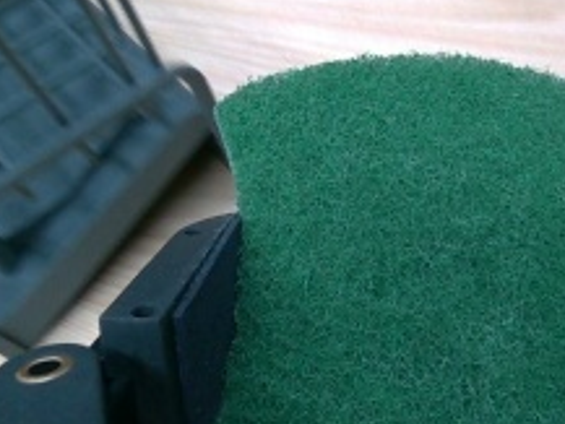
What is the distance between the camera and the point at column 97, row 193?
roughly 17.9 cm

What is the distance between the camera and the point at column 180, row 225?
roughly 20.6 cm

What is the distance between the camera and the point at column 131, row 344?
roughly 7.0 cm

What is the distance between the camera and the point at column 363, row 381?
roughly 8.1 cm

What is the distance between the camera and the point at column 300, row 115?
roughly 10.6 cm

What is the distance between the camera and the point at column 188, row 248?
roughly 8.8 cm

